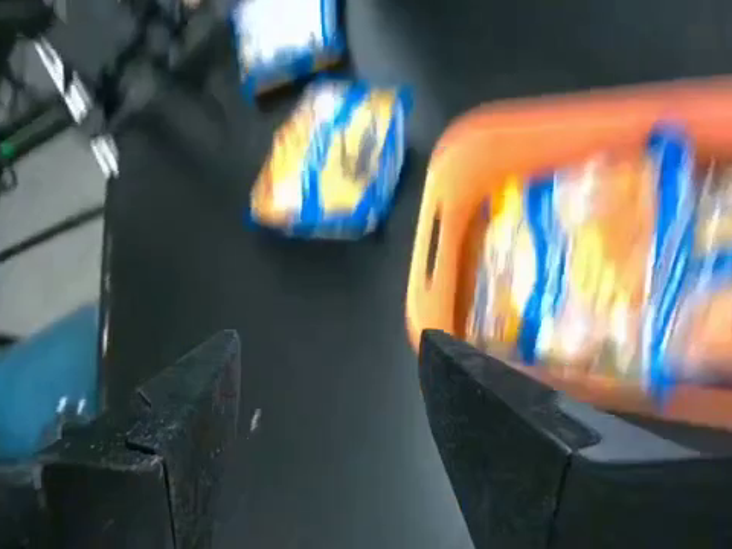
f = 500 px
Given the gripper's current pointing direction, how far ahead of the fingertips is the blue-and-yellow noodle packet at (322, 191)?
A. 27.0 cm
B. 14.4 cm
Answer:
A. 27.0 cm
